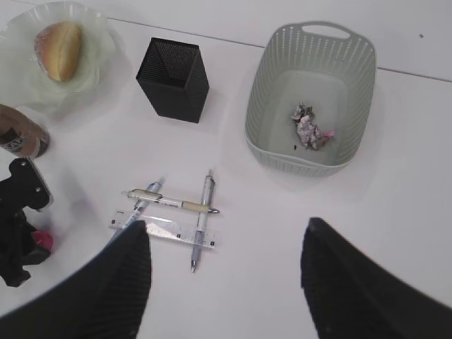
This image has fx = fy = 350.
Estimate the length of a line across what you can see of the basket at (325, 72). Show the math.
Real size ≈ 15.9 cm
Edges: (253, 83), (368, 112)
Size in the image = sqrt((368 - 253)^2 + (112 - 83)^2) = 119 px
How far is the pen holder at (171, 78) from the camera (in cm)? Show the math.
Real size ≈ 12.2 cm
Edges: (166, 116), (180, 42)
Size in the image = sqrt((180 - 166)^2 + (116 - 42)^2) = 75 px
Depth = focal length * real size / size in the image = 350 * 12.2 / 75 = 56.9 cm
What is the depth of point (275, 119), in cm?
55.6
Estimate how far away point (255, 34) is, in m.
0.620
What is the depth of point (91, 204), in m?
0.535
